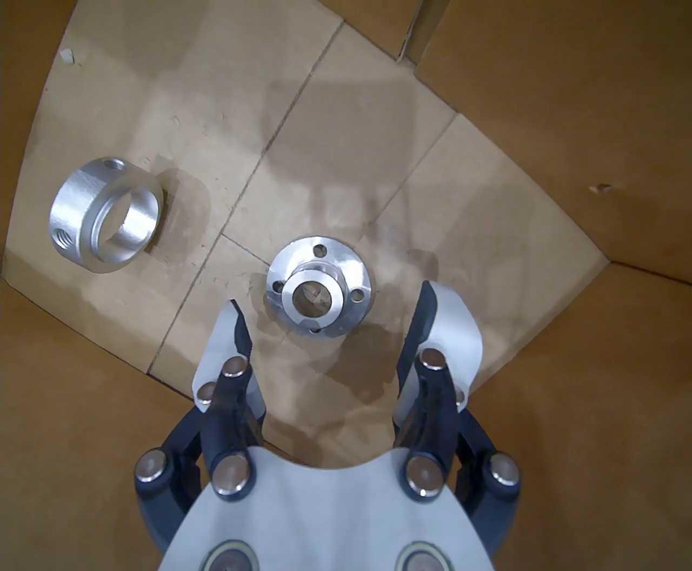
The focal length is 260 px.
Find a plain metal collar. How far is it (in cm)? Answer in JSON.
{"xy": [106, 213], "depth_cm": 9.6}
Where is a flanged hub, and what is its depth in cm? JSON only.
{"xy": [320, 292], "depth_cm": 14.8}
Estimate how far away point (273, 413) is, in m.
0.179
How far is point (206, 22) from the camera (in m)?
0.106
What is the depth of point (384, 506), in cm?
5.4
